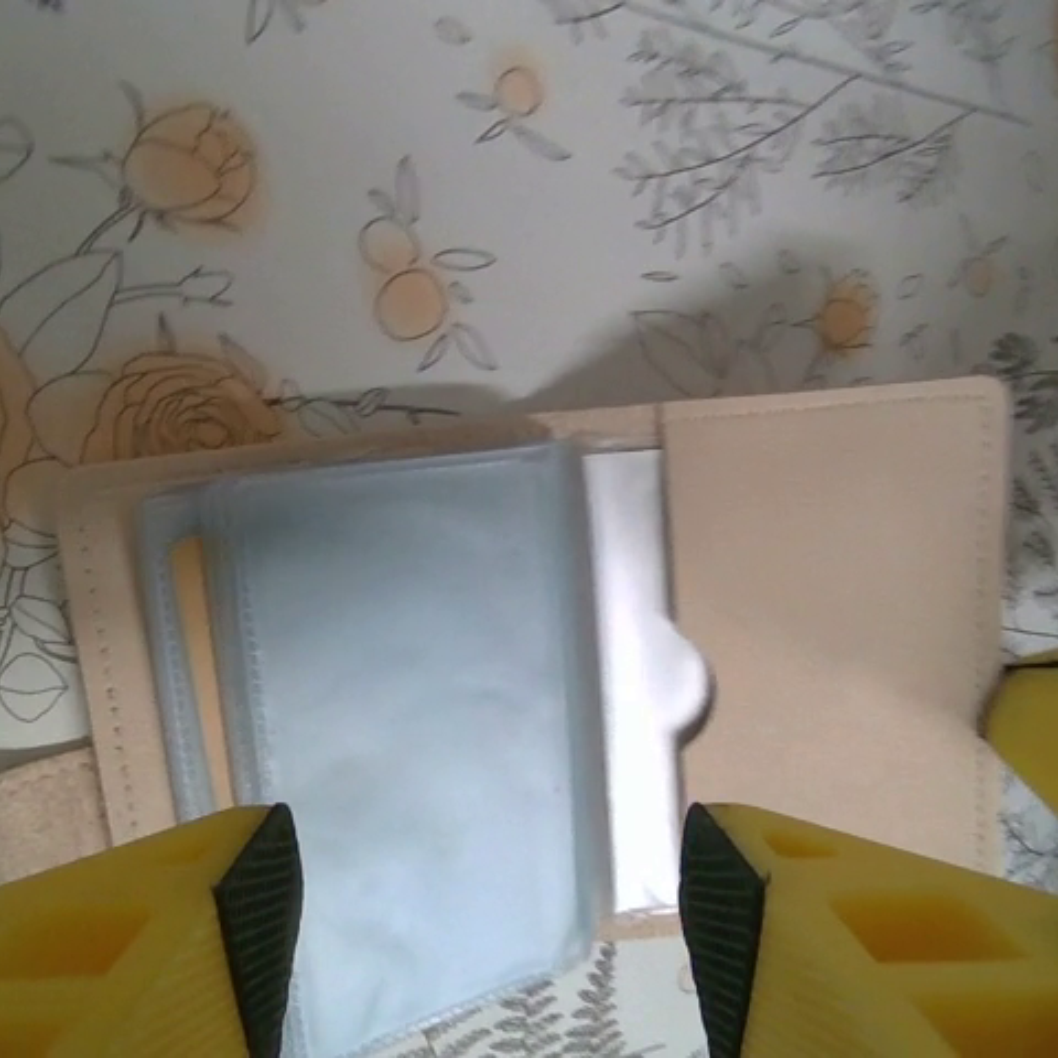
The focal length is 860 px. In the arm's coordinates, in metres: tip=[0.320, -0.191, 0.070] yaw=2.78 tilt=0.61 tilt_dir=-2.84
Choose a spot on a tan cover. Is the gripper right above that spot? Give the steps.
Tan cover: pixel (836, 530)
Spot straight below the gripper: (341, 723)
Offset right in the image ≈ 0.085 m
Offset up in the image ≈ 0.028 m
Image right, in the arm's axes = (cos(yaw), sin(yaw)) = (cos(2.78), sin(2.78)) = (-0.935, 0.354)
Image up, in the arm's axes = (-sin(yaw), cos(yaw)) = (-0.354, -0.935)
Move = offset right * image right + offset up * image up = 0.085 * (-0.935, 0.354) + 0.028 * (-0.354, -0.935) = (-0.089, 0.004) m
New position = tip + move = (0.320, -0.191) + (-0.089, 0.004) = (0.231, -0.187) m
Length of the move = sqrt((-0.089)^2 + 0.004^2) = 0.089 m
Lined up (within 0.02 m)? 0.089 >= 0.02, so no
